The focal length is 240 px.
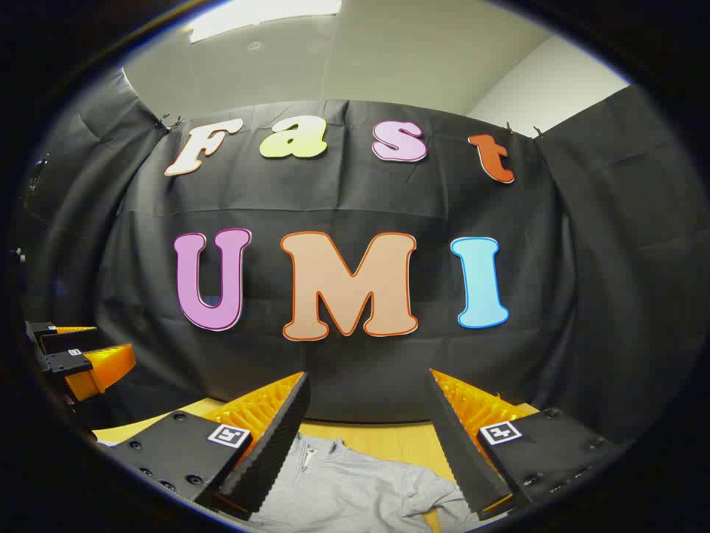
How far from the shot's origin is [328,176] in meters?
0.70

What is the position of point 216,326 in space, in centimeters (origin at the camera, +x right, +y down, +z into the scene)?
(-40.4, 19.3, 58.3)

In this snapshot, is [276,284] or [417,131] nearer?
[276,284]

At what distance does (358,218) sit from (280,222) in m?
0.23

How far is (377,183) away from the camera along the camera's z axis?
0.70 m

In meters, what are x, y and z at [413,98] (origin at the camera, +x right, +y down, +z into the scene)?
(0.528, -1.852, 1.690)

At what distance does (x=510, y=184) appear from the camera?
0.73 metres

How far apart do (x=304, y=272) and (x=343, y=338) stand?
0.752 feet

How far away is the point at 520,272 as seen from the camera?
63.0 centimetres

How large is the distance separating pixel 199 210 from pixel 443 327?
2.706 feet

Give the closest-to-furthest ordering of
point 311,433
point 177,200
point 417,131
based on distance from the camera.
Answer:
1. point 311,433
2. point 177,200
3. point 417,131

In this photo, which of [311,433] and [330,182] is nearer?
[311,433]

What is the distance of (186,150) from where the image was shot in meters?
0.59

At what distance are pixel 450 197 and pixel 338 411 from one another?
83.0cm

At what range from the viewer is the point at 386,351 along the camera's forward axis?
0.60 metres

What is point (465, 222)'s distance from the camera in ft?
2.28

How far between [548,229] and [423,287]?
1.875 feet

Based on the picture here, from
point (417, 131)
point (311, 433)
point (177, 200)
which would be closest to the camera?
point (311, 433)

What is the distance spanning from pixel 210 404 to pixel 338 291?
628 mm

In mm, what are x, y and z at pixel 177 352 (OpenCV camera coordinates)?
(-562, 298, 540)

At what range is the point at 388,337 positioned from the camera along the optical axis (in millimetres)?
608

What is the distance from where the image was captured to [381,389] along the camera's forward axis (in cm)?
57.6
